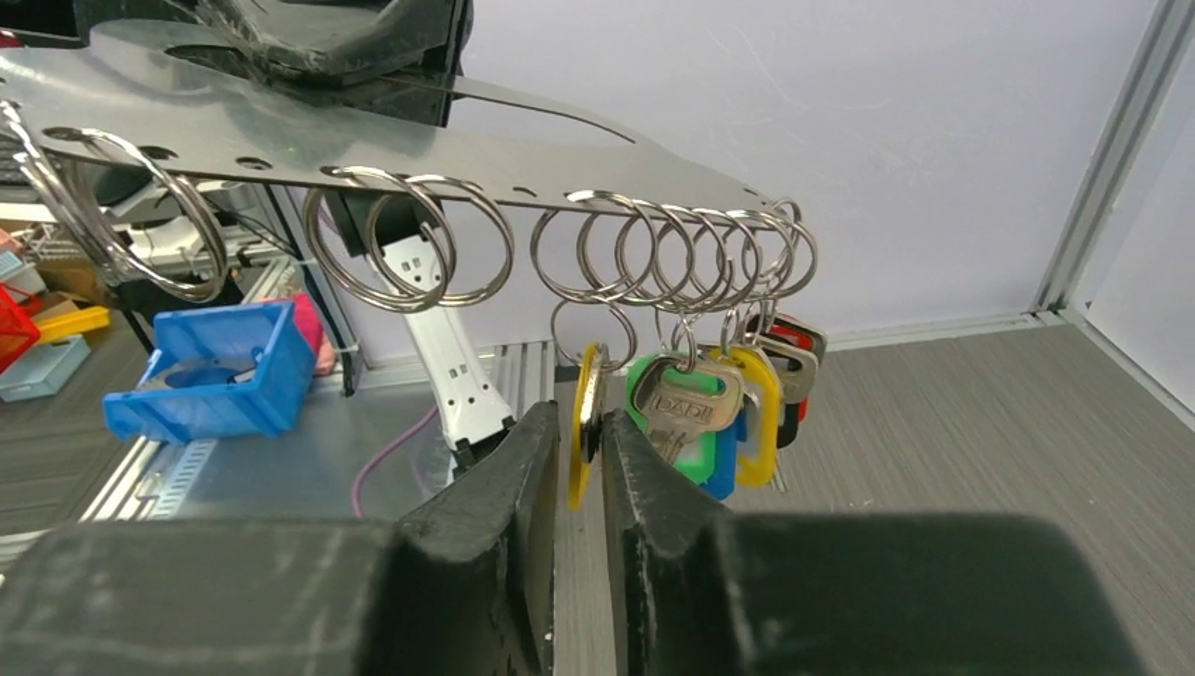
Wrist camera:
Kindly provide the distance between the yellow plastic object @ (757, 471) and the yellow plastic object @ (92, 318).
approximately 323.7 cm
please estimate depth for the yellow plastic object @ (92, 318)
approximately 257.4 cm
